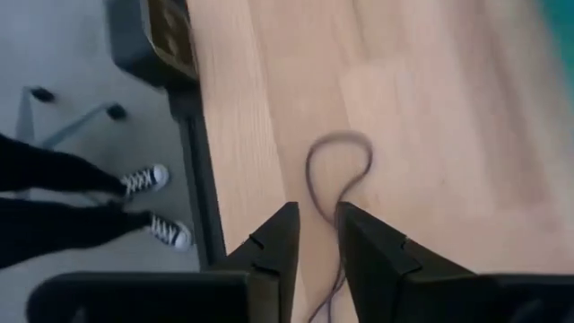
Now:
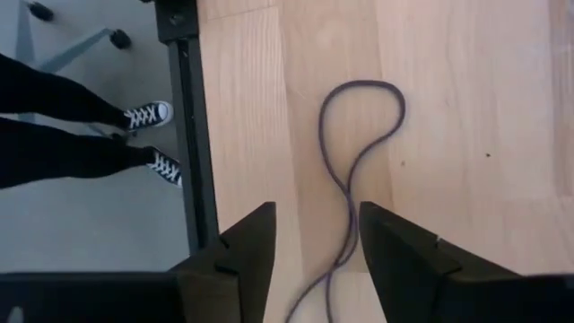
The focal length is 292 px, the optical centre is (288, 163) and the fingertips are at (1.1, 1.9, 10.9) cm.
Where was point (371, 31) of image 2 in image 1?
[339, 98]
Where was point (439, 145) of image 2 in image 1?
[403, 179]
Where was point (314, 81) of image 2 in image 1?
[298, 140]
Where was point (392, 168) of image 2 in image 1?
[368, 200]
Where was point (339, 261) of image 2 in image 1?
[336, 287]
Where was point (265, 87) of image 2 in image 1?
[259, 145]
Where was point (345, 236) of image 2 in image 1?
[338, 268]
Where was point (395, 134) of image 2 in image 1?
[369, 172]
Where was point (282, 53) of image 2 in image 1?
[271, 120]
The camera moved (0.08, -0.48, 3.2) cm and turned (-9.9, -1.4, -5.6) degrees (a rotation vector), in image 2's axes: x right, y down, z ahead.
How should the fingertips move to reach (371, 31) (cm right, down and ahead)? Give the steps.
In image 1: (339, 98)
Lens distortion: small
Without the rotation = (339, 98) rotated by (9.9, 1.4, 5.6) degrees = (358, 48)
Disparity in y = 48 − 31 = 17 px
Pixels from centre = 48 − 163 = -115 px
Depth = (focal length × move down − pixels from centre × move ahead) ÷ disparity = (292 × (-0.48) − (-115) × 3.2) ÷ 17 = (-140.16 − (-368)) ÷ 17 = 227.84 ÷ 17 = 13.4 cm
Right of the camera = (x − centre x) × depth ÷ focal length = (371 − 288) × 13.4 ÷ 292 = 3.8 cm
Down from the camera = (y − centre y) × depth ÷ focal length = (31 − 163) × 13.4 ÷ 292 = -6.1 cm
Offset = (right, down, depth) − fingertips = (3.8, -6.1, 13.4) − (1.1, 1.9, 10.9) = (2.7, -8.0, 2.5) cm
Between the fingers? no
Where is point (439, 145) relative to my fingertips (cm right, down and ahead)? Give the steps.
In image 1: (403, 179)
Lens distortion: small
Without the rotation = (403, 179) rotated by (9.9, 1.4, 5.6) degrees = (412, 140)
Disparity in x = 412 − 439 = -27 px
Pixels from centre = 412 − 288 = 124 px
Depth = (focal length × move right − pixels from centre × move ahead) ÷ disparity = (292 × 0.08 − 124 × 3.2) ÷ (-27) = (23.36 − 396.8) ÷ (-27) = -373.44 ÷ (-27) = 13.8 cm
Right of the camera = (x − centre x) × depth ÷ focal length = (439 − 288) × 13.8 ÷ 292 = 7.1 cm
Down from the camera = (y − centre y) × depth ÷ focal length = (145 − 163) × 13.8 ÷ 292 = -0.9 cm
Offset = (right, down, depth) − fingertips = (7.1, -0.9, 13.8) − (1.1, 1.9, 10.9) = (6.0, -2.8, 2.9) cm
Between the fingers? no
